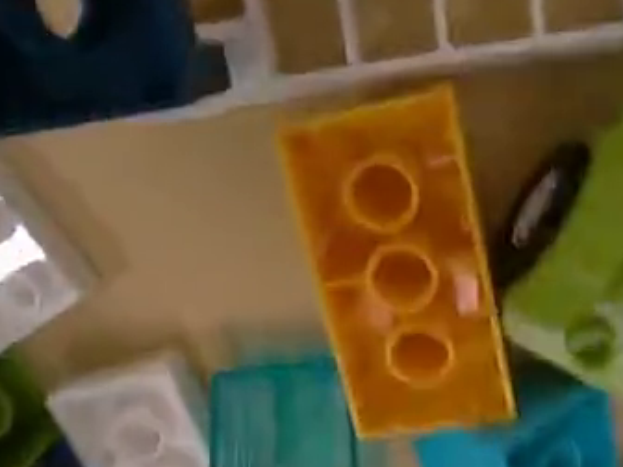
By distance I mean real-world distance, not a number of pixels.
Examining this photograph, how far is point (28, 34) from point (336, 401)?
0.303 ft

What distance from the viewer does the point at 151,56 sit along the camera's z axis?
0.333 ft

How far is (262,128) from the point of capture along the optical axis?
0.509 feet

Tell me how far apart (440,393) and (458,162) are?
0.152 feet

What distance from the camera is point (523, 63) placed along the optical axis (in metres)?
0.139

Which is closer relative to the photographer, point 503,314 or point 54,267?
point 503,314

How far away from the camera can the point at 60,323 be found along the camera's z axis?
0.181m

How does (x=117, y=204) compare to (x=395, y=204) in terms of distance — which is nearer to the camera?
(x=395, y=204)

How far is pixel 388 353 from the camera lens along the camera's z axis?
137 millimetres

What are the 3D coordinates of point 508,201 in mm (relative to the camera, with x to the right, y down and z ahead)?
(41, -7, 148)

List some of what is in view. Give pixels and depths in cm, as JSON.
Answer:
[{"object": "orange brick", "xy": [403, 271], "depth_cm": 13.4}]

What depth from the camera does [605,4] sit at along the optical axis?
13.2 cm

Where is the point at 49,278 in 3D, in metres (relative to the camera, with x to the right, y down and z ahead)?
(-0.058, 0.010, 0.167)

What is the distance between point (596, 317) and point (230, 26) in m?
0.085

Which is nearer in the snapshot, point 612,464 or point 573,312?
point 573,312

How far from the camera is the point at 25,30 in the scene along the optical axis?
10.5cm

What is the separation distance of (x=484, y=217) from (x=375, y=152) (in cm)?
3.5

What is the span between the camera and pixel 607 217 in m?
0.118
